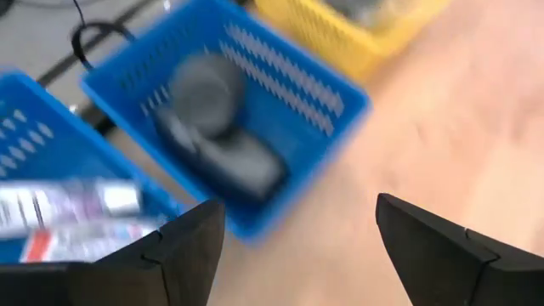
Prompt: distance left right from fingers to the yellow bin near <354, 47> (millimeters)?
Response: 48 mm right

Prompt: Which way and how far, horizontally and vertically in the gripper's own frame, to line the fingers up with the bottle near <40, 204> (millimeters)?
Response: 147 mm left, 26 mm down

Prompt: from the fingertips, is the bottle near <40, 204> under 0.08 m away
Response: No

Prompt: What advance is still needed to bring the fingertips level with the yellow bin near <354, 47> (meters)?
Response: Around 0.121 m

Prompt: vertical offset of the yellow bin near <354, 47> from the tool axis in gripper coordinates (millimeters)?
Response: 62 mm up

